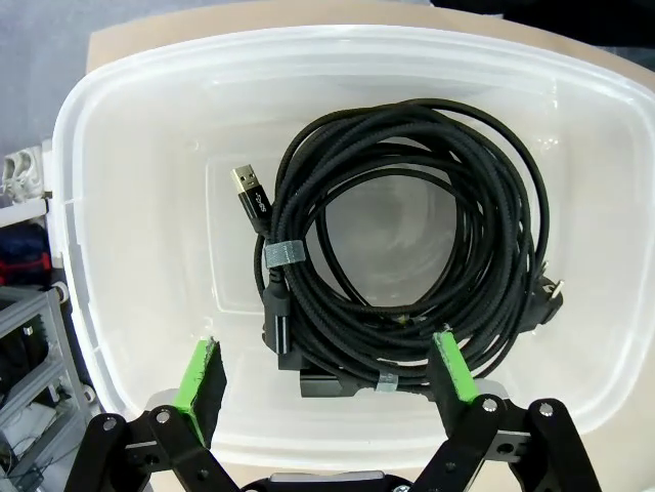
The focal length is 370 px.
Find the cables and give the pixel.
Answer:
(430, 257)

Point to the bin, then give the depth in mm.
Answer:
(124, 205), 202 mm

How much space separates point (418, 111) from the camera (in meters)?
0.197

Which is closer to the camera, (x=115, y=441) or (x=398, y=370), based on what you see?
(x=115, y=441)

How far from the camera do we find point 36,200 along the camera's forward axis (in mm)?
1072

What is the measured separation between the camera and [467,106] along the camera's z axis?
19.8cm

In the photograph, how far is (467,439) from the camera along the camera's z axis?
0.267 feet

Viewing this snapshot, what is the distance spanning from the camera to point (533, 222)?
0.814 feet

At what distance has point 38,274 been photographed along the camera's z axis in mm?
1144

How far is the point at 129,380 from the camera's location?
19.1cm

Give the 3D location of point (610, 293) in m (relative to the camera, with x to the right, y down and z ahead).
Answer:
(0.186, 0.027, 0.192)

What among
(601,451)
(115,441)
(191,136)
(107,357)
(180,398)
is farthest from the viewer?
(601,451)

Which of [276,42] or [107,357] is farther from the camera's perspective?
[107,357]

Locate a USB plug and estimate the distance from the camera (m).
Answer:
(248,187), 0.208 m

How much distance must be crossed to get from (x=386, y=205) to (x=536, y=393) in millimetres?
172

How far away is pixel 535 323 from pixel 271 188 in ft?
0.685

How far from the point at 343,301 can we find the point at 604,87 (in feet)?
0.620

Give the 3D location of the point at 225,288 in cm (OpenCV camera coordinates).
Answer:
(-7.6, 2.7, 27.1)

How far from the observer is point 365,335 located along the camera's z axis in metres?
0.208
